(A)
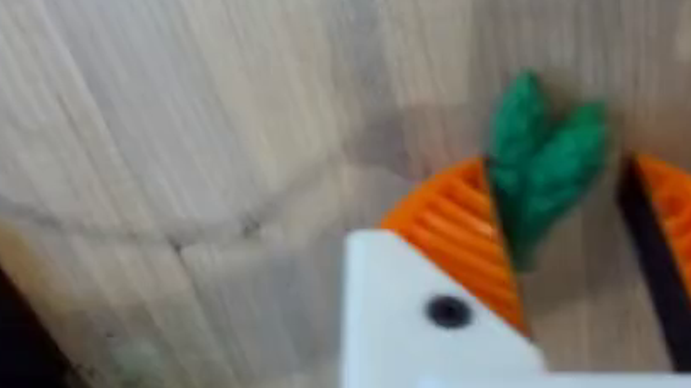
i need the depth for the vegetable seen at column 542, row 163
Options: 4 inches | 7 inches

7 inches

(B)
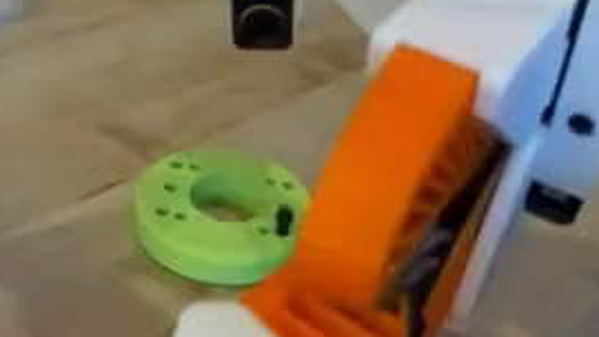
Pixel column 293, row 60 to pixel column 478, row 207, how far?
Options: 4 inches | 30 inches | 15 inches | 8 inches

15 inches

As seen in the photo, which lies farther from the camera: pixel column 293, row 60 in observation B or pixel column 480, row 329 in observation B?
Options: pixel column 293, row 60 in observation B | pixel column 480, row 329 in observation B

pixel column 293, row 60 in observation B

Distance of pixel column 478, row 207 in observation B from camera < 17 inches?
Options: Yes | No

Yes

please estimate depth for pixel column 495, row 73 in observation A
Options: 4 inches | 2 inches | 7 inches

7 inches

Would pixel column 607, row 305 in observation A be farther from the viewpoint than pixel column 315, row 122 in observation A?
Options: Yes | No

Yes

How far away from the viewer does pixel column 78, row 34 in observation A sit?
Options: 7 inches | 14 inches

7 inches

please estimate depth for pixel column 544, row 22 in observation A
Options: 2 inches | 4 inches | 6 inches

6 inches

